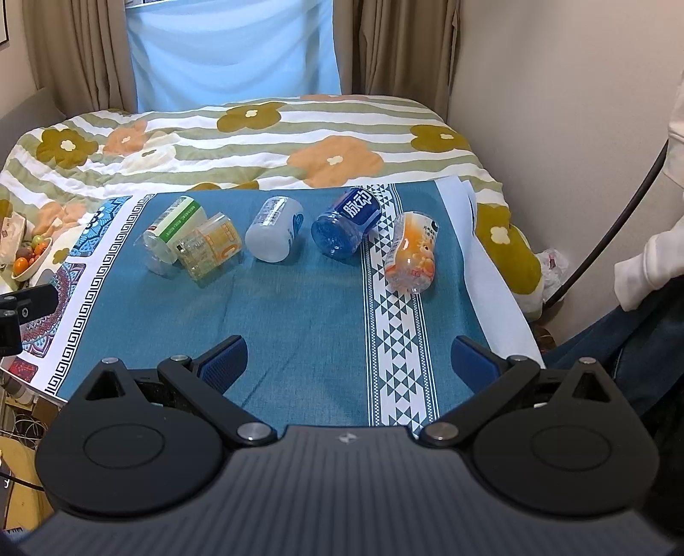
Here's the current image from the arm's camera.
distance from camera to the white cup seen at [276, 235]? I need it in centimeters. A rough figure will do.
38

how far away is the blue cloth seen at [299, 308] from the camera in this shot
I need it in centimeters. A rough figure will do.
37

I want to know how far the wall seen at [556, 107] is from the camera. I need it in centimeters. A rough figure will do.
68

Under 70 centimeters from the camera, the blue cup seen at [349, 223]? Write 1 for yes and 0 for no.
1

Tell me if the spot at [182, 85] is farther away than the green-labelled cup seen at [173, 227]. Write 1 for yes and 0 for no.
1

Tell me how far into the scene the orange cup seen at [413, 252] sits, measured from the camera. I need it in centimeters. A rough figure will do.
36

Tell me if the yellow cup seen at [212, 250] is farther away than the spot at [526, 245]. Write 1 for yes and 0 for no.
0

